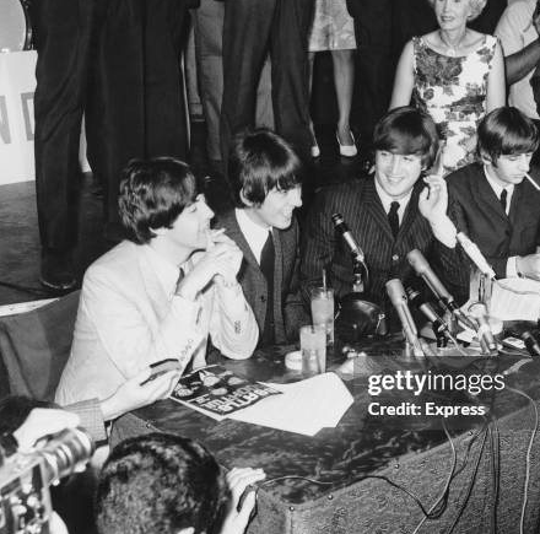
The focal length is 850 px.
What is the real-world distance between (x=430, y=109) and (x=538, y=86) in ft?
2.35

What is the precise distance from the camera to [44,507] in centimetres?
137

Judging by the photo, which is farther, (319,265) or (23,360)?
(319,265)

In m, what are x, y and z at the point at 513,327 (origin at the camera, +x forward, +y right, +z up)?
(2.55, 0.74, -0.18)

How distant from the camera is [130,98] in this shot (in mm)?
3437

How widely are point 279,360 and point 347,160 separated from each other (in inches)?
111

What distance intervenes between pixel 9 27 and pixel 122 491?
408 centimetres

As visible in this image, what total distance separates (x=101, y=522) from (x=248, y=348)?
114cm

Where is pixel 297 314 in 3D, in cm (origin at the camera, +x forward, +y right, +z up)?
(294, 10, -17)

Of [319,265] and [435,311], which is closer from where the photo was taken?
[435,311]

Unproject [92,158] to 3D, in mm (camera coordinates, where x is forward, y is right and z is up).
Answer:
(3661, -763, 465)

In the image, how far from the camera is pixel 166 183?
8.06 ft

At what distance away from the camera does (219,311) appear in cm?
255

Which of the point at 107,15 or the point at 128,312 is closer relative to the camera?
the point at 128,312

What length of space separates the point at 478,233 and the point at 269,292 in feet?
2.94

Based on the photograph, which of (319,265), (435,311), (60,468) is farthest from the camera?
(319,265)

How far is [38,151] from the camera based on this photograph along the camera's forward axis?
3.25 meters

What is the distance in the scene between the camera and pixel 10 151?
4.56 m

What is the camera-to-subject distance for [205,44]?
15.4ft

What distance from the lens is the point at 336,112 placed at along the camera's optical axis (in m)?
5.74

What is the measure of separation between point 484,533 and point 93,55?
2289 millimetres

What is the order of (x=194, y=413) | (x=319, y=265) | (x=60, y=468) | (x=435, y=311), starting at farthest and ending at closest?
(x=319, y=265)
(x=435, y=311)
(x=194, y=413)
(x=60, y=468)

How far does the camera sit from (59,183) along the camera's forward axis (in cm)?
328
